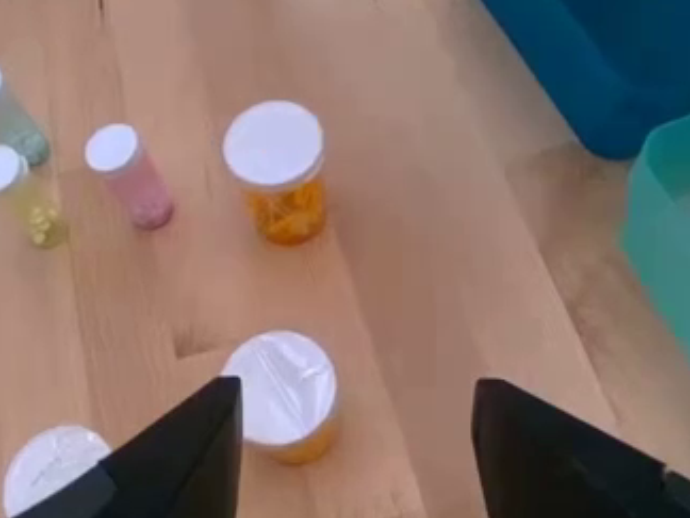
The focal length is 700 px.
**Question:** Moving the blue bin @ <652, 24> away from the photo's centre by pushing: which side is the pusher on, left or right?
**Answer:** Left

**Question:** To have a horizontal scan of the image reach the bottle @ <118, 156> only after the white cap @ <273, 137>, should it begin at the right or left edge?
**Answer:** Right

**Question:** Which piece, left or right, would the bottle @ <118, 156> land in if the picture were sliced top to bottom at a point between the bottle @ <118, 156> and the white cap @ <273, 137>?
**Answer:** Left

